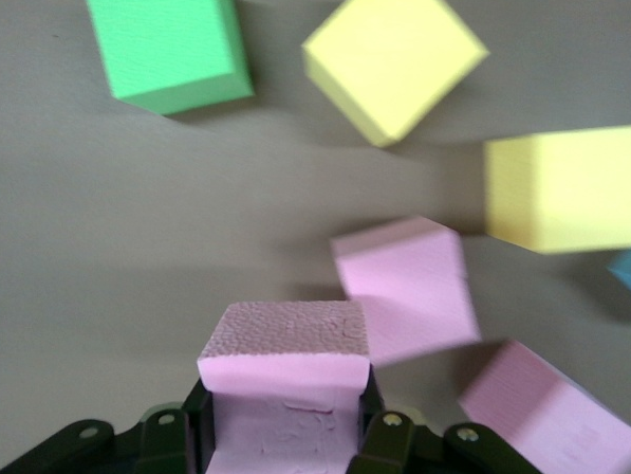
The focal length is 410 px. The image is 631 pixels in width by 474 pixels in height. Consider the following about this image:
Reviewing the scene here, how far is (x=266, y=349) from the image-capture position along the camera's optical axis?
0.133m

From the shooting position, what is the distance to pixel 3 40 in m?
0.251

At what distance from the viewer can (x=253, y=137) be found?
0.854ft

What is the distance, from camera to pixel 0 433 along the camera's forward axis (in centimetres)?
29.0

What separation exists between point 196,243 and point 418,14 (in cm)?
18.5

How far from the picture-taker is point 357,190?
266 mm

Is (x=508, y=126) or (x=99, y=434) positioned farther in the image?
(x=508, y=126)

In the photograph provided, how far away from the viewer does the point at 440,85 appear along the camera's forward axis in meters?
0.199

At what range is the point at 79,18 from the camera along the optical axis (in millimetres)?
249

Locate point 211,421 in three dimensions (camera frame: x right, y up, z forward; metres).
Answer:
(-0.034, -0.061, 0.134)

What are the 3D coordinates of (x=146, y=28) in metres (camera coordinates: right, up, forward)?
(-0.080, 0.098, 0.193)

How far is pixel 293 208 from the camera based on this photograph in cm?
26.7

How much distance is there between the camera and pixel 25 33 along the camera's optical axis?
250 mm

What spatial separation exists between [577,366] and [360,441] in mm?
233

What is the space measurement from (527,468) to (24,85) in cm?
31.8

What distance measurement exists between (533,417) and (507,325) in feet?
0.219

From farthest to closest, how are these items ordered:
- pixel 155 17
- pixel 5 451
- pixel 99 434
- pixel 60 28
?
pixel 5 451, pixel 60 28, pixel 155 17, pixel 99 434

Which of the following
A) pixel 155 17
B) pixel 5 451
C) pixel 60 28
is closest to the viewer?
pixel 155 17

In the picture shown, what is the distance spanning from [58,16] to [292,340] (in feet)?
0.821

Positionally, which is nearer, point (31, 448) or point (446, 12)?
point (446, 12)

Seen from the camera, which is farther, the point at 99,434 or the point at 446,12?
the point at 446,12

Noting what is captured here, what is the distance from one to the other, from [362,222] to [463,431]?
0.569ft

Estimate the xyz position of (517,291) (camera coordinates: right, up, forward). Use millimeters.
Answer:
(137, -37, 276)
